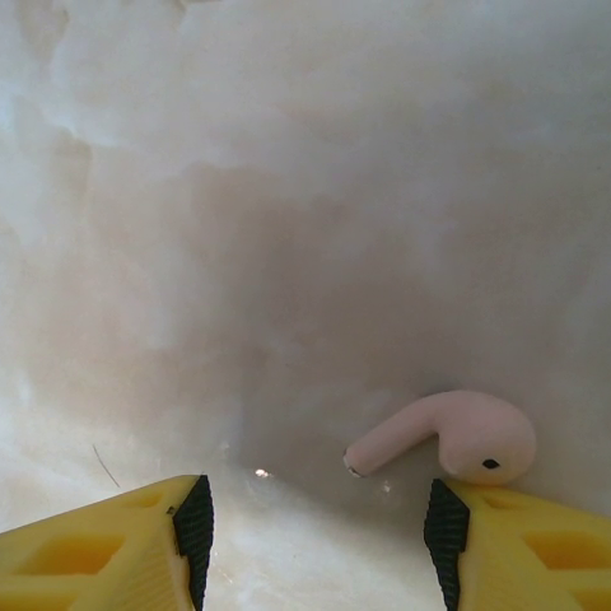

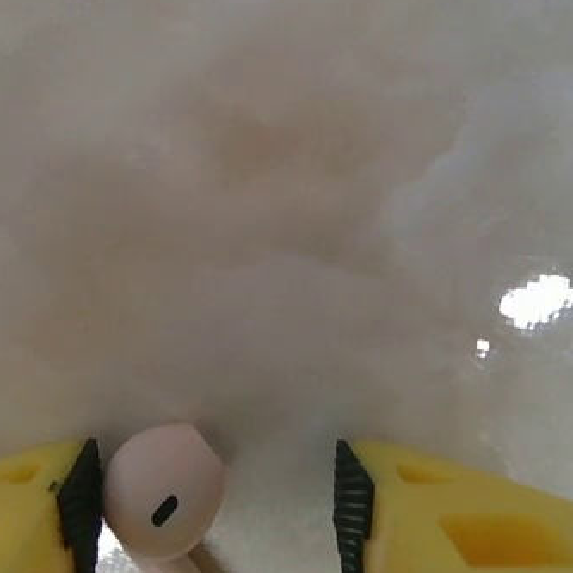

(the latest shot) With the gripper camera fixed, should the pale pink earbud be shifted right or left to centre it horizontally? right
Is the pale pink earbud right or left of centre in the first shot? right
